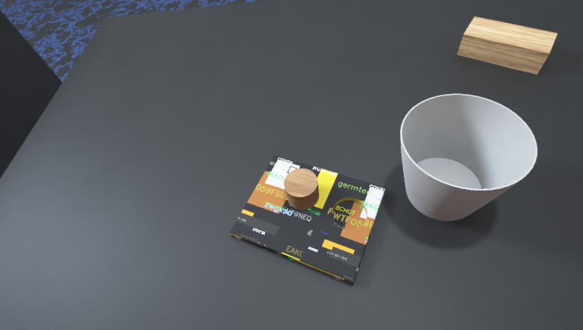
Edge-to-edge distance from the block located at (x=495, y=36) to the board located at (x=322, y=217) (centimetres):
21.0 centimetres
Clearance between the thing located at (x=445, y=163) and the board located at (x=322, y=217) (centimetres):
1.6 centimetres
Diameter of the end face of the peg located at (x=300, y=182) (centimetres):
2.8 centimetres
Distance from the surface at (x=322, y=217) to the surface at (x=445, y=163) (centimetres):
12.0 centimetres
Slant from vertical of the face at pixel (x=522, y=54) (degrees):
0 deg
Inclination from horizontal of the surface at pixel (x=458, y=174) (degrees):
0 deg
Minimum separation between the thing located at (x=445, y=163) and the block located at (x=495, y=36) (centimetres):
14.7 centimetres
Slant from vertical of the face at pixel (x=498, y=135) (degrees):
11 deg
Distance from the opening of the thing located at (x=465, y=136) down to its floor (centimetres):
6.3 centimetres
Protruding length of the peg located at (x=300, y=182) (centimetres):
2.1 centimetres
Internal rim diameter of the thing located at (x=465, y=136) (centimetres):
8.4 centimetres
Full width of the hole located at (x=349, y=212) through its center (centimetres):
2.9 centimetres
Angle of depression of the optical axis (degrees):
53 deg
